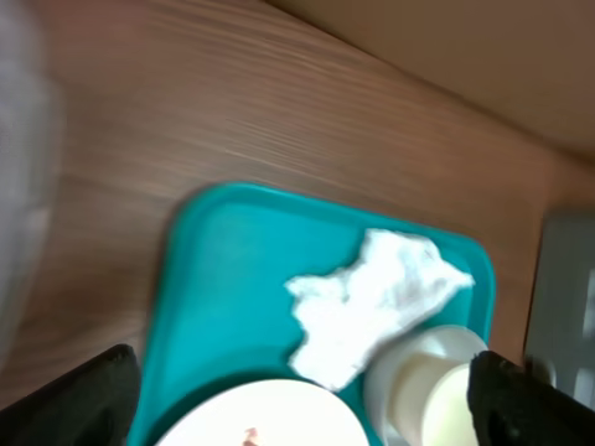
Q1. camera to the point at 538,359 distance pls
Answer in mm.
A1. The depth is 413 millimetres.

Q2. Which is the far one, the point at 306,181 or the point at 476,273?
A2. Looks like the point at 476,273.

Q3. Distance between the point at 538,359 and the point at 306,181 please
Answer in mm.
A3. 316 millimetres

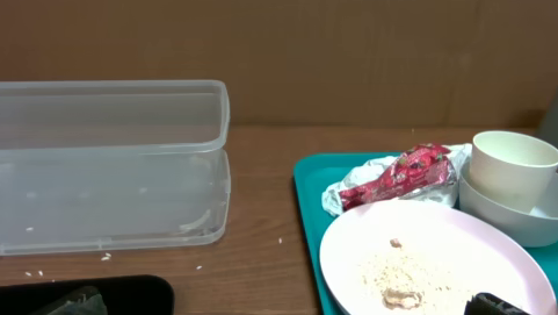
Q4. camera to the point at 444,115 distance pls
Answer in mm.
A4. The depth is 641 millimetres.

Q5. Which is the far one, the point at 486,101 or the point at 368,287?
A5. Looks like the point at 486,101.

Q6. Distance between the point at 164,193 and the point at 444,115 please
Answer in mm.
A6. 498 millimetres

